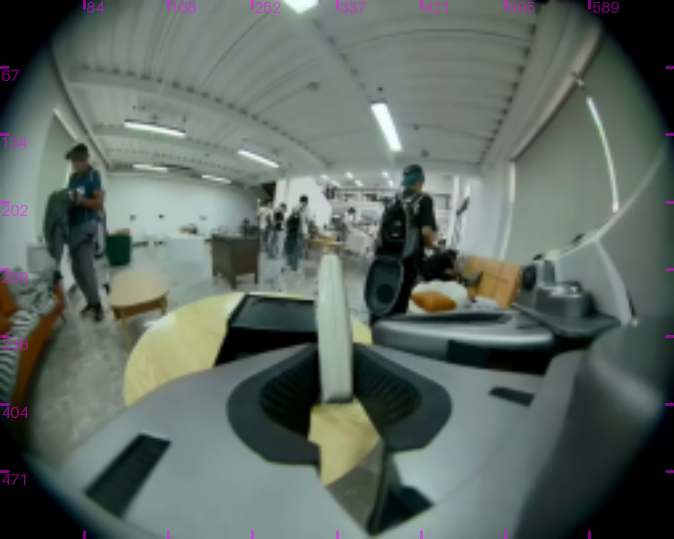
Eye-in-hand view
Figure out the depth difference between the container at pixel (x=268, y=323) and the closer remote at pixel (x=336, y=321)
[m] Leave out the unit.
0.2
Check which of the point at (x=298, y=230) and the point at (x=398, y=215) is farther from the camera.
point at (x=298, y=230)
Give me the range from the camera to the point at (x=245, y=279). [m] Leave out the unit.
2.6
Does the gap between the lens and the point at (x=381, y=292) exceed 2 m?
nope
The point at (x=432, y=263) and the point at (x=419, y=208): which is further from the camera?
point at (x=432, y=263)
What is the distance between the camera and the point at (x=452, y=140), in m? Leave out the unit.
2.0
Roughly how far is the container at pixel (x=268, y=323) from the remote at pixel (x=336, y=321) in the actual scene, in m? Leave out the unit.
0.3
